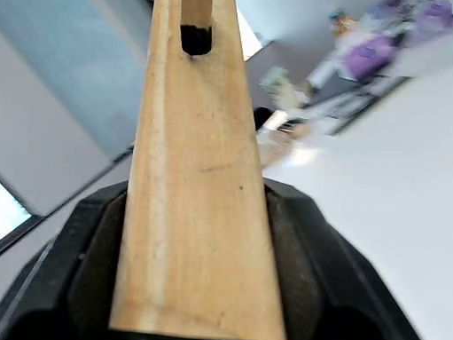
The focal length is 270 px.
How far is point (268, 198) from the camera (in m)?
0.08
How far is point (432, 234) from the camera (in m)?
0.28
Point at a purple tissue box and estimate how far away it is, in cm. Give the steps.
Location: (373, 54)
Endpoints: (362, 43), (378, 68)
Apparent span = √((378 − 362)² + (68 − 43)²) = 30 px
Actual span ≈ 7.9 cm
Distance = focal length × actual span / apparent span = 270 × 7.9 / 30 = 71.1 cm
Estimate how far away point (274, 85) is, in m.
0.89
